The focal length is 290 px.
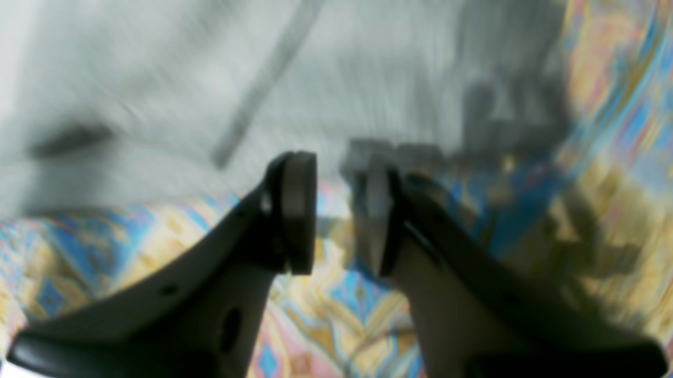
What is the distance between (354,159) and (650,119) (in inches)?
5.99

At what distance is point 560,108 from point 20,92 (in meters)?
0.394

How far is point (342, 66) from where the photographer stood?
0.586ft

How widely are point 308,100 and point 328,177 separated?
51 millimetres

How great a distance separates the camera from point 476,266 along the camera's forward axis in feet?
0.209

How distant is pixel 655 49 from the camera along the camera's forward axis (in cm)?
14.5

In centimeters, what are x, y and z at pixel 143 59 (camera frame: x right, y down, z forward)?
(-14.2, -9.5, 20.9)

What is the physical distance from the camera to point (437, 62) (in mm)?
167

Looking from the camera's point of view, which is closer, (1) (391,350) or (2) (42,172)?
(1) (391,350)

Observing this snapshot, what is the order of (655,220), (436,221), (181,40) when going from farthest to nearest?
(181,40) > (655,220) > (436,221)

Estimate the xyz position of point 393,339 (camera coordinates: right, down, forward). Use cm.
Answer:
(3.2, 8.8, 16.7)

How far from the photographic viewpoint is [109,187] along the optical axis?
21.1 cm

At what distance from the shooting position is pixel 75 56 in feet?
0.733

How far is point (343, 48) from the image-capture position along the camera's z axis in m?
0.179

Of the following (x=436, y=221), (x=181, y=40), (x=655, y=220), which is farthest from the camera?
(x=181, y=40)

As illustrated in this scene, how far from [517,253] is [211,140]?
197 millimetres

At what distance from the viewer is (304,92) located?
0.600 feet

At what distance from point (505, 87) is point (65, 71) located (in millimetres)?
317

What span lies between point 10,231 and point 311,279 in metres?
0.263

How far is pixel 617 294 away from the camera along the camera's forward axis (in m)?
0.141

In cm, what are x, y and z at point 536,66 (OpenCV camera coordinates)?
(10.8, -6.7, 15.6)

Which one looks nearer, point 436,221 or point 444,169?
point 436,221
